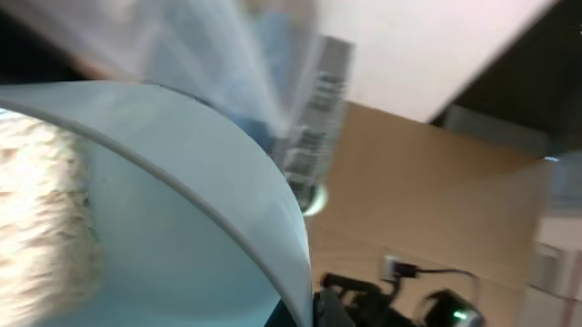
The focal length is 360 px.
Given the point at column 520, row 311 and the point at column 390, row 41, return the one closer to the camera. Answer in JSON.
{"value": "point at column 390, row 41"}

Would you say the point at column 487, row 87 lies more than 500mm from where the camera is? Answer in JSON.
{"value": true}

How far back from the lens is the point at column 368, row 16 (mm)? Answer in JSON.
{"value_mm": 695}

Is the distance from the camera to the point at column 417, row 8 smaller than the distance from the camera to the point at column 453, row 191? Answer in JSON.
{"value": true}

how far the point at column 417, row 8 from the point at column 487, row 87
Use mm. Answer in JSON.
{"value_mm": 331}

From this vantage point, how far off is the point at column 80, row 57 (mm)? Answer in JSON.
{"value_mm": 186}

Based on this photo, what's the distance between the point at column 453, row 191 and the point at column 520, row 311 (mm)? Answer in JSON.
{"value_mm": 403}

